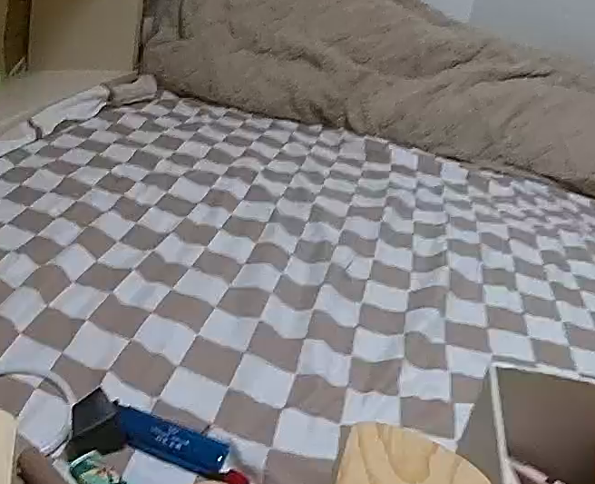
* **farthest of pixel (356, 55) and pixel (160, 475):** Pixel (356, 55)
* **range pixel (422, 400) to pixel (356, 55):** 27 inches
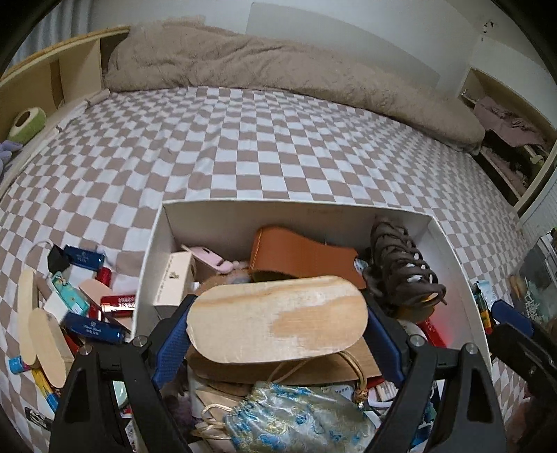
* **farthest of pixel (316, 187) and pixel (352, 229):** Pixel (316, 187)
* **range pixel (340, 104) to pixel (352, 229):** 30 inches
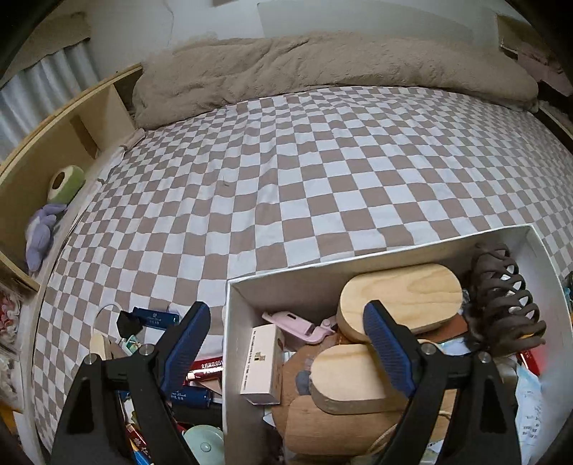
* **farthest of pixel (154, 287) and pixel (284, 168):** Pixel (284, 168)
* **range pixel (354, 324) to pixel (284, 168):** 12 inches
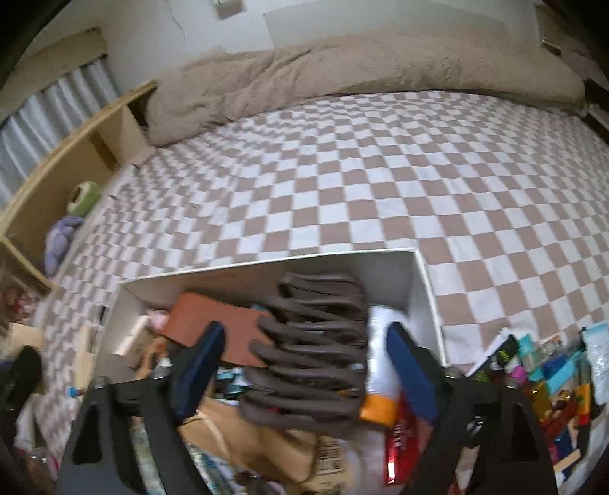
* **farthest of pixel (147, 308) and pixel (216, 414):** Pixel (147, 308)
* **range pixel (149, 154) to pixel (294, 406):** 38 inches
